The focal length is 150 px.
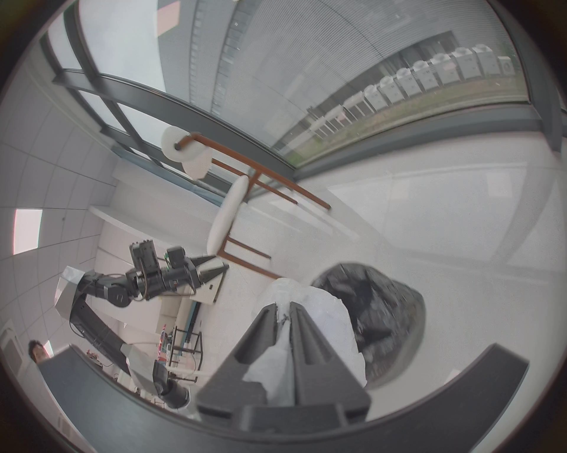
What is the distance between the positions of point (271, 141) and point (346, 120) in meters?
0.502

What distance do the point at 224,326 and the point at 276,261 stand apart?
0.985 meters

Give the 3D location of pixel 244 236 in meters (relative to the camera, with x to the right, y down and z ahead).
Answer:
(-0.439, 0.097, 1.797)

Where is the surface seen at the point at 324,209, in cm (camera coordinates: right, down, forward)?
(22.0, -9.2, 75.8)

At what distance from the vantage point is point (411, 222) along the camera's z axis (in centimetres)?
38.0

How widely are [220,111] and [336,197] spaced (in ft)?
2.944

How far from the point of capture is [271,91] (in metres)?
0.623

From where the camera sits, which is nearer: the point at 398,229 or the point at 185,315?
the point at 398,229

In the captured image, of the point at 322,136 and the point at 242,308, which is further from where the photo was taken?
the point at 242,308

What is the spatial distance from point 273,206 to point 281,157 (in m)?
0.440

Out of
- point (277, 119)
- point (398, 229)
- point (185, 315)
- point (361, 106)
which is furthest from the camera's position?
point (185, 315)

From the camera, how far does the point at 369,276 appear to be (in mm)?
227

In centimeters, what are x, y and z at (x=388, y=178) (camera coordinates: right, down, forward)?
(41.1, -19.0, 49.6)

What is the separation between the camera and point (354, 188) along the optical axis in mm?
636

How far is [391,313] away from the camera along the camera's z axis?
17.2 centimetres

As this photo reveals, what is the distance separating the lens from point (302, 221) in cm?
89.3

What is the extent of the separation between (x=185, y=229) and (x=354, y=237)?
2.919 metres

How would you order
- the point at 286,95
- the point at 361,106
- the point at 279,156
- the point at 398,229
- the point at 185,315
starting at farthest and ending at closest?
the point at 185,315 > the point at 279,156 > the point at 286,95 > the point at 361,106 > the point at 398,229

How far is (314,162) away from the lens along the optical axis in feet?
3.078

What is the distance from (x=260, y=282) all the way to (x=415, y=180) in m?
1.028

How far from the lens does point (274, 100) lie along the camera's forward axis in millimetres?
653

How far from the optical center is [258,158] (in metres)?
1.003

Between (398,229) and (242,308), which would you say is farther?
(242,308)
